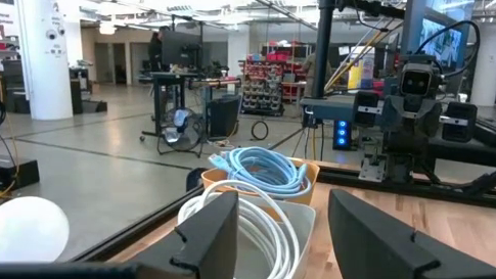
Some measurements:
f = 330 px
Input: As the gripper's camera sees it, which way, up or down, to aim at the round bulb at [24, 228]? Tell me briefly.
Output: Direction: down.
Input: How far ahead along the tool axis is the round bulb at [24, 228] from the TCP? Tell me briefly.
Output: Looks like 103 millimetres.
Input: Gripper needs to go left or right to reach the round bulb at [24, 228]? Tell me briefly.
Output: Looks like left.
